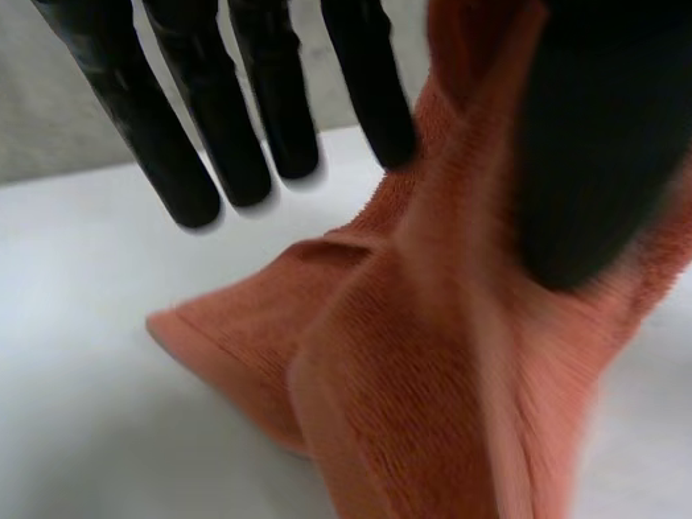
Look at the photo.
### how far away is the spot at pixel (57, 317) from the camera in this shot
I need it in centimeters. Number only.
33.3

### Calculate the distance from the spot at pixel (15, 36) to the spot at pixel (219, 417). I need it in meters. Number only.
0.416

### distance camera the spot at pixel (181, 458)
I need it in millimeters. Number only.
245

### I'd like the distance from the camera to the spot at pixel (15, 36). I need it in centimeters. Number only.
45.9

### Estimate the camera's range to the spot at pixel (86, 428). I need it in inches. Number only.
10.3

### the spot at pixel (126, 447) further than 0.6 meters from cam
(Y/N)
N

